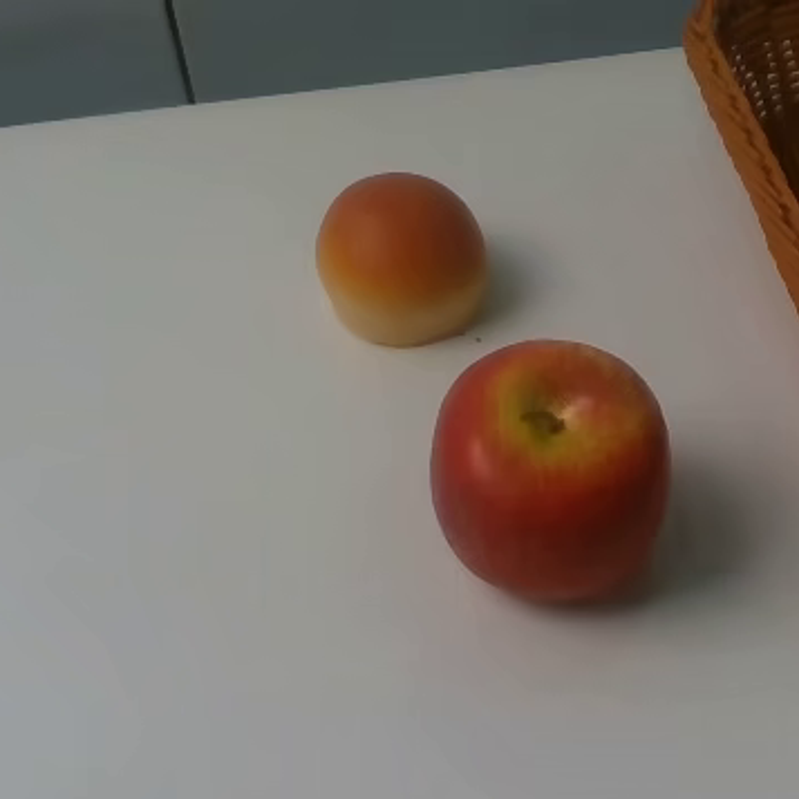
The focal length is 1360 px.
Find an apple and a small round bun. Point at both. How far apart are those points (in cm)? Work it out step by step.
Apple: pixel (549, 468), depth ≈ 42.3 cm
Small round bun: pixel (401, 258), depth ≈ 52.4 cm
Difference across the image ≈ 10.2 cm
Depth difference = 52.4 - 42.3 = 10.1 cm
Straight-line distance = √(difference across the image² + depth difference²) = √(10.2² + 10.1²) = 14.4 cm
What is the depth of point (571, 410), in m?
0.434
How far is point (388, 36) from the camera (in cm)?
68.9
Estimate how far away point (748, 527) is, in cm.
49.5
